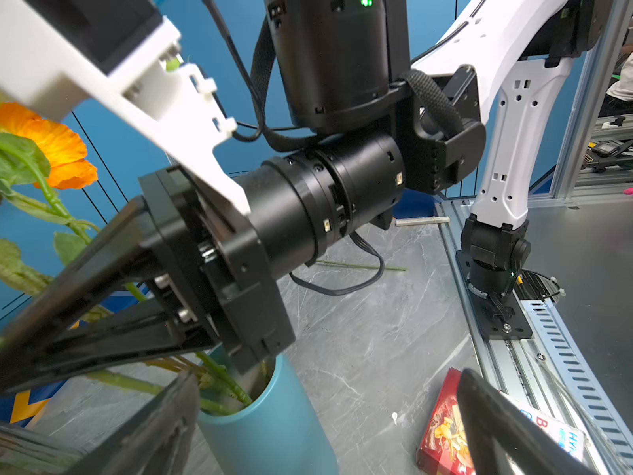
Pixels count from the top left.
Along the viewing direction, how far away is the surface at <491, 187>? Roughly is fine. Roughly 14 inches from the viewpoint.
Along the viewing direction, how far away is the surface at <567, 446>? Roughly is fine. Roughly 10 inches from the viewpoint.
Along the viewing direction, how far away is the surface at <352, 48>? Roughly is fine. Roughly 5 inches from the viewpoint.
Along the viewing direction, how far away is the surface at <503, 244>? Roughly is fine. Roughly 14 inches from the viewpoint.
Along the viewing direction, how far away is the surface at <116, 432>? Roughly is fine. Roughly 3 inches from the viewpoint.
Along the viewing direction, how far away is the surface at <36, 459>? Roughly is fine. Roughly 13 inches from the viewpoint.
